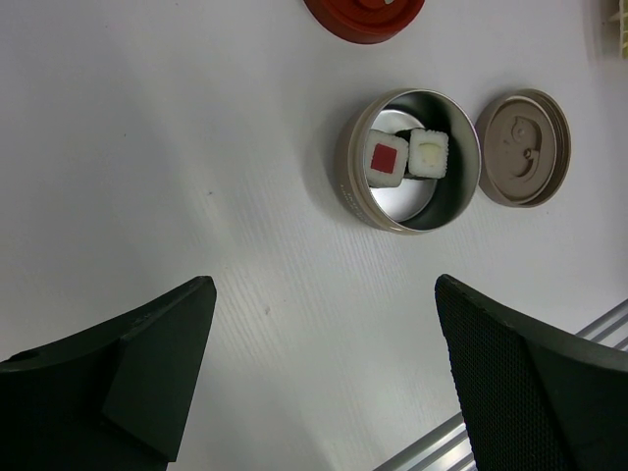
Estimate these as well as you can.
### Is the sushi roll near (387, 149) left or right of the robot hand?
right

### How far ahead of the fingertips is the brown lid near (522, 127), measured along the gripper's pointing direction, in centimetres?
25.6 centimetres

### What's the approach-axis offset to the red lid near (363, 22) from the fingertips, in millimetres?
250 millimetres

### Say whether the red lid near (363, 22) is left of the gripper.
no

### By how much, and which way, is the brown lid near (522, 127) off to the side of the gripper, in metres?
right 0.205 metres

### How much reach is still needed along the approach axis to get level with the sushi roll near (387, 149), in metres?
0.169 metres

